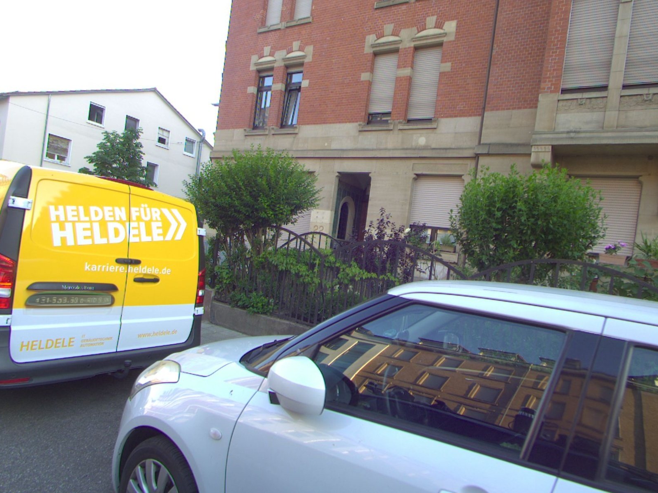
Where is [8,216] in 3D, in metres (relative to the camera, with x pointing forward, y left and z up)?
(2.82, 2.14, 0.19)

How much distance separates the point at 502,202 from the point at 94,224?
3976 millimetres

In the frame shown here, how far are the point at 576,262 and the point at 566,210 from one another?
55 cm

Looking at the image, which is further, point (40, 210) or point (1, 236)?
point (40, 210)

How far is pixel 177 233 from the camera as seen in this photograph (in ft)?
12.9

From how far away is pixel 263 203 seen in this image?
614 cm

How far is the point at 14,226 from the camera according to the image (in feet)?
9.35

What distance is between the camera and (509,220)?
4.53 meters

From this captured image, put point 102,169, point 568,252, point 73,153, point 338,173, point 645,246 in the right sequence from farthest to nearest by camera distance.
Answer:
point 73,153 > point 102,169 > point 338,173 > point 645,246 > point 568,252

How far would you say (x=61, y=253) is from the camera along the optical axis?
3049 millimetres

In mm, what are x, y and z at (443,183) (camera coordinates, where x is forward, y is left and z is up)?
(11261, -3199, 1693)

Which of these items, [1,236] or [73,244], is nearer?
[1,236]

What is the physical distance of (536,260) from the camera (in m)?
4.61

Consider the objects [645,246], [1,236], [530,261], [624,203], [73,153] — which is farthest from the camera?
[73,153]

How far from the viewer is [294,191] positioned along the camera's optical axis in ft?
20.8

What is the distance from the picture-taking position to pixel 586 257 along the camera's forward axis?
432 cm

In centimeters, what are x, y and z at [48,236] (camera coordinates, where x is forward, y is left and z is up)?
(302, 201, 7)

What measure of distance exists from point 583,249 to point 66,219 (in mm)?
4879

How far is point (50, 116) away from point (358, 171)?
985 inches

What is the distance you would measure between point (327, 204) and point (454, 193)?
4007 millimetres

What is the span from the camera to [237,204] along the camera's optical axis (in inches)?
238

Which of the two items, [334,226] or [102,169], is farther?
[102,169]

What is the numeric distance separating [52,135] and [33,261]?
30.7 meters
